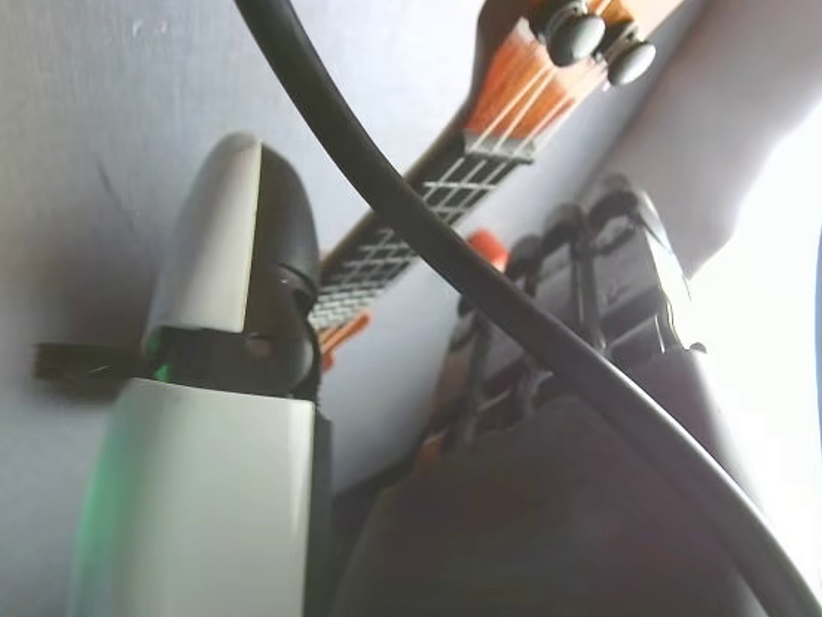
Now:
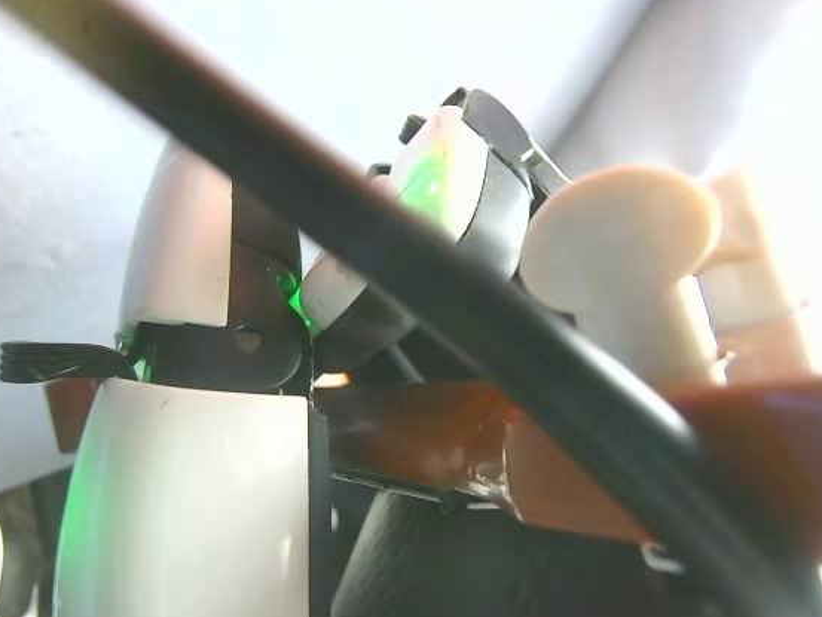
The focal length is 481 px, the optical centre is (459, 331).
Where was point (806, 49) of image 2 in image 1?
[776, 167]
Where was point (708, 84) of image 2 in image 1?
[684, 201]
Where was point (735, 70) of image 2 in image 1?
[710, 188]
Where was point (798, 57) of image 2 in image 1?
[770, 173]
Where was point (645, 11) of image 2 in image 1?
[614, 143]
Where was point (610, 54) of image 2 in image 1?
[583, 180]
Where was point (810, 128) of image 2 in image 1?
[791, 234]
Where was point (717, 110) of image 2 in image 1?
[697, 224]
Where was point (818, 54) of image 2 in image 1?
[788, 170]
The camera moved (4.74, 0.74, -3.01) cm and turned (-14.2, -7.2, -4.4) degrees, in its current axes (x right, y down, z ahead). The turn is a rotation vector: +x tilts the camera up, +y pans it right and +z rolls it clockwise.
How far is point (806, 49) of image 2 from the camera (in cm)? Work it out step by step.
Same point in image 1: (776, 167)
Lens distortion: small
Corrected for the turn = (776, 167) rotated by (14.2, 7.2, 4.4) degrees = (943, 25)
Parallax in x = 943 - 806 = 137 px
Pixels from centre = 943 - 459 = 484 px
Depth = (focal length * move right - pixels from centre * move ahead) / parallax = (481 * 4.74 - 484 * (-3.01)) / 137 = (2279.94 - (-1456.84)) / 137 = 3736.78 / 137 = 27.3 cm
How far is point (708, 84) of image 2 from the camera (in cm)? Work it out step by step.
Same point in image 1: (684, 201)
Lens distortion: small
Corrected for the turn = (684, 201) rotated by (14.2, 7.2, 4.4) degrees = (809, 69)
Parallax in x = 809 - 708 = 101 px
Pixels from centre = 809 - 459 = 350 px
Depth = (focal length * move right - pixels from centre * move ahead) / parallax = (481 * 4.74 - 350 * (-3.01)) / 101 = (2279.94 - (-1053.5)) / 101 = 3333.44 / 101 = 33.0 cm
